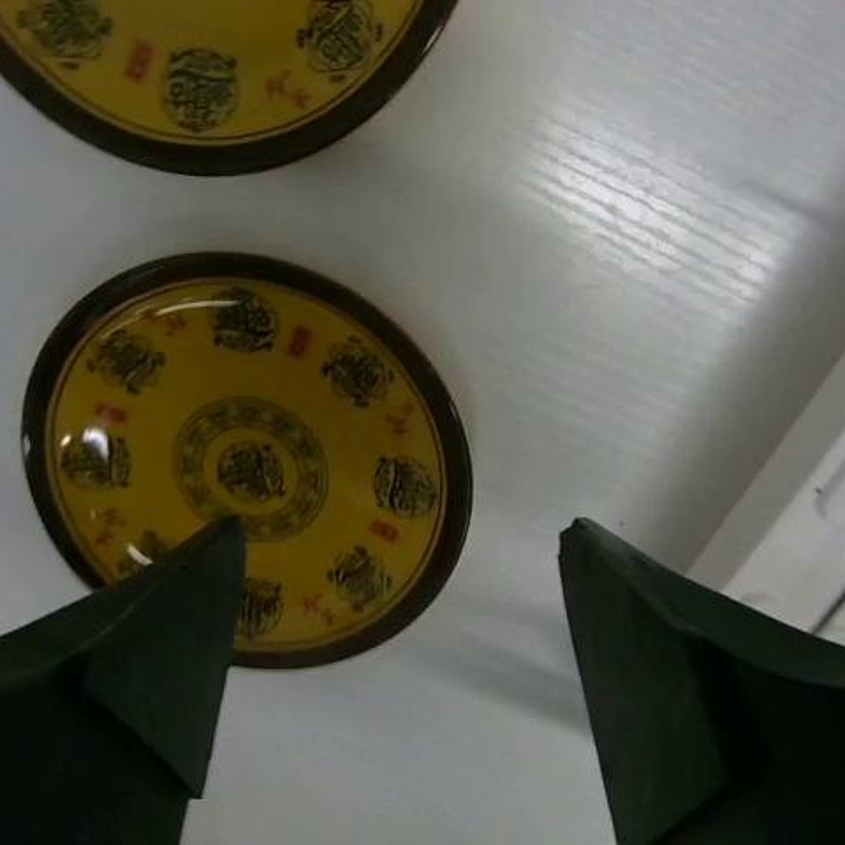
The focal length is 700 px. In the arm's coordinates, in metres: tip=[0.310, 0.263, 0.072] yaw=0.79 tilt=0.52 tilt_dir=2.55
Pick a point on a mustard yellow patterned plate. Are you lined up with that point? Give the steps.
Mustard yellow patterned plate: at (185, 87)
Where the gripper would land: (431, 415)
Error right in the picture: about -0.070 m
Error up in the picture: about 0.097 m
Picture right, in the arm's axes = (cos(yaw), sin(yaw)) = (cos(0.79), sin(0.79)) = (0.704, 0.710)
Picture up, in the arm's axes = (-sin(yaw), cos(yaw)) = (-0.710, 0.704)
Move = error right * picture right + error up * picture up = -0.070 * (0.704, 0.710) + 0.097 * (-0.710, 0.704) = (-0.118, 0.019) m
Goal = tip + move = (0.310, 0.263) + (-0.118, 0.019) = (0.192, 0.282) m
Length of the move = sqrt((-0.118)^2 + 0.019^2) = 0.120 m
Lined up (within 0.02 m)? 0.120 >= 0.02, so no
